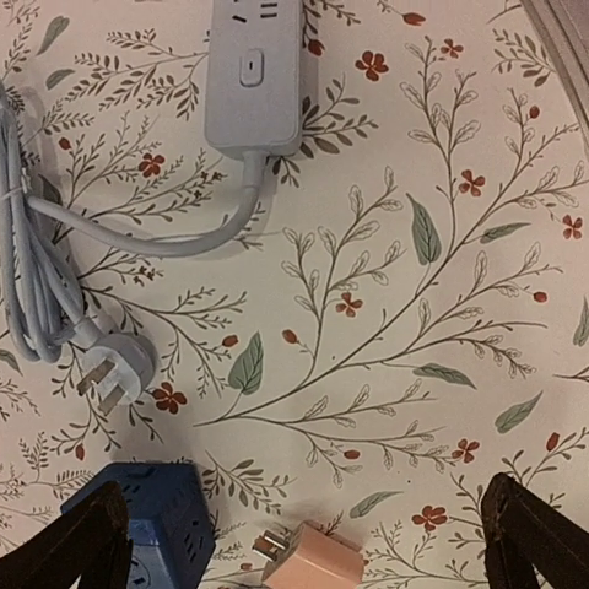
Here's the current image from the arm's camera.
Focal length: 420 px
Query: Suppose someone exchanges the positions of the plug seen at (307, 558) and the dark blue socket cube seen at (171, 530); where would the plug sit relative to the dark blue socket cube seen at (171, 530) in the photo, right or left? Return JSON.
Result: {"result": "left"}
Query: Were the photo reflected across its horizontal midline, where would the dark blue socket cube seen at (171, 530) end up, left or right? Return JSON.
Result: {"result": "left"}
